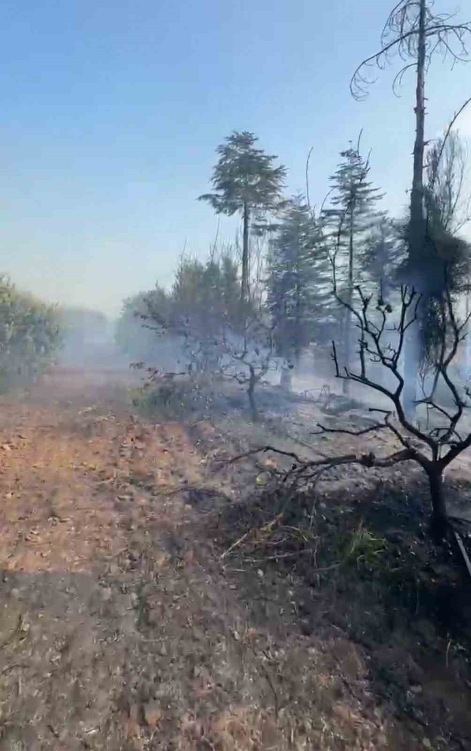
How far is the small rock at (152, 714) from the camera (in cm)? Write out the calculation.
Edges: (152, 700), (152, 725)
Physical span ≈ 14.8 cm
Apparent span = 725 - 700 = 25 px
Focal length ≈ 400 px
Distance from the camera = focal length · physical span / apparent span = 400 · 14.8 / 25 = 236.8 cm
